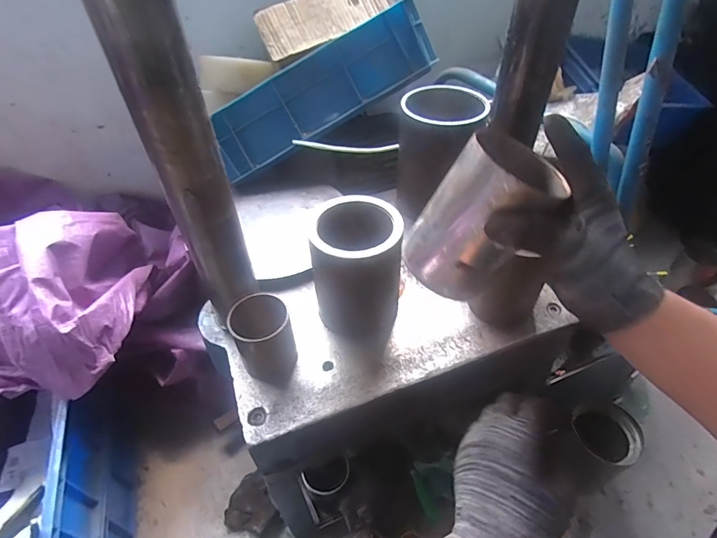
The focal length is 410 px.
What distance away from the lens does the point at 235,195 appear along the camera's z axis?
748 mm

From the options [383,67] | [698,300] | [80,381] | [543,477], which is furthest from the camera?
[698,300]

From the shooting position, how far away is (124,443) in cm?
83.1

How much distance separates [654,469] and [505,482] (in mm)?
704

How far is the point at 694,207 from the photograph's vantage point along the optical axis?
51.10 inches

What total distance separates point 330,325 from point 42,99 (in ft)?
2.540

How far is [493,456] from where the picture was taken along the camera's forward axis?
13.82 inches

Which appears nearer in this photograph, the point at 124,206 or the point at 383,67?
the point at 383,67

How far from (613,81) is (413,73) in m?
0.310

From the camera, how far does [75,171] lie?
90.7 cm

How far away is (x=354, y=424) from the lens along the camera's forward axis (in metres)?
0.797

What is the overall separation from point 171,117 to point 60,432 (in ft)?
1.829

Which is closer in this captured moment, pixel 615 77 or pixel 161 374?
pixel 615 77

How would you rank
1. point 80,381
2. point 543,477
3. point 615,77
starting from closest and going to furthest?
1. point 543,477
2. point 615,77
3. point 80,381

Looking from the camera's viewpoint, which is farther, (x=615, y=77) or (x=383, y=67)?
(x=383, y=67)

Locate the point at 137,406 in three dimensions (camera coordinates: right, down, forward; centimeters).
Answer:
(-45.8, 28.4, 85.9)

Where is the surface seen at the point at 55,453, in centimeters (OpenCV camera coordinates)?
(-44.6, 27.2, 61.0)

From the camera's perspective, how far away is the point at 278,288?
60.7cm

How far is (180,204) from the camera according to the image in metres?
0.418

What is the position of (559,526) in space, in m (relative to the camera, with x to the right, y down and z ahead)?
(0.156, 0.201, 0.322)

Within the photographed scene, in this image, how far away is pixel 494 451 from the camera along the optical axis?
1.156 feet

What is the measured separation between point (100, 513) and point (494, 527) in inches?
26.34

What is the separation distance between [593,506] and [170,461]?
33.19 inches
